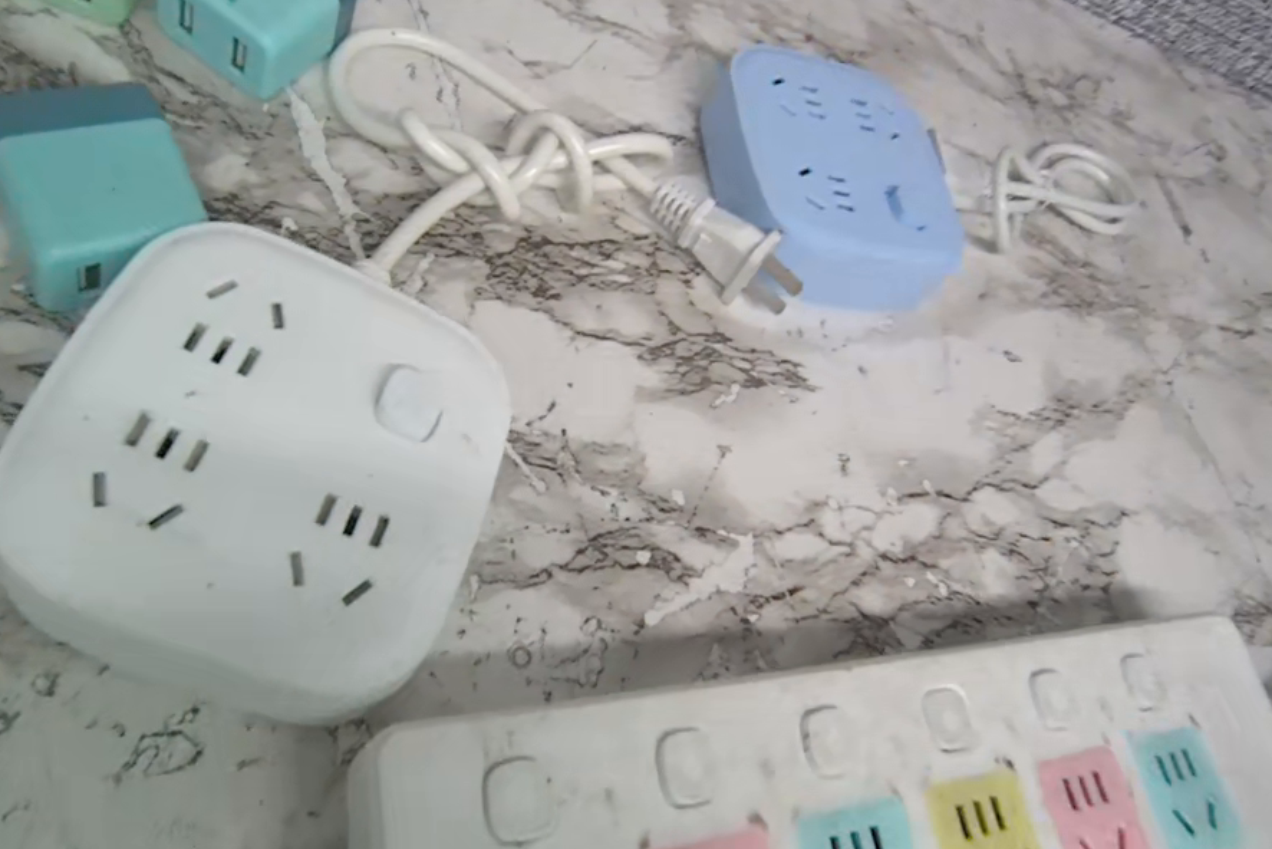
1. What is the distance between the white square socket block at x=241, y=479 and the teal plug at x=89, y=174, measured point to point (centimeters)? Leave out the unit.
8.3
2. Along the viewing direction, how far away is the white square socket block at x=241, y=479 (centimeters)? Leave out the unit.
20.6
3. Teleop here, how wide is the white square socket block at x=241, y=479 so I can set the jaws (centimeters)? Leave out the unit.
9.5
